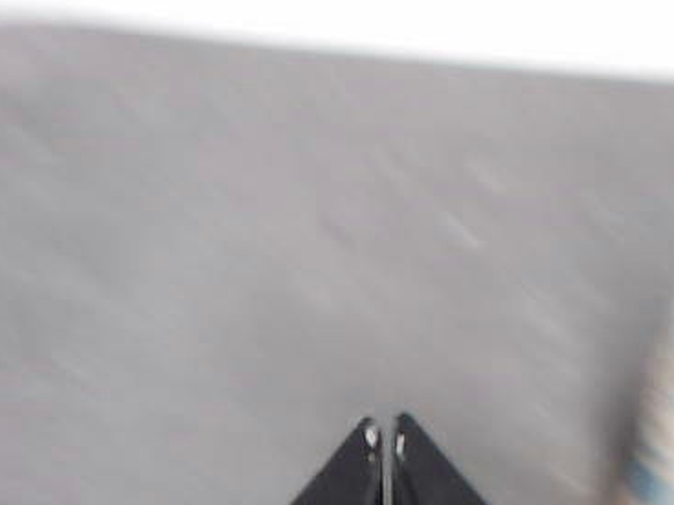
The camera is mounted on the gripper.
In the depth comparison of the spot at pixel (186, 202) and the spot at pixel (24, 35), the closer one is the spot at pixel (186, 202).
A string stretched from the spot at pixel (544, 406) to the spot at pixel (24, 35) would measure 53 cm.
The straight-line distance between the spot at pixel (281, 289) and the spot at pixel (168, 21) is 35 cm.
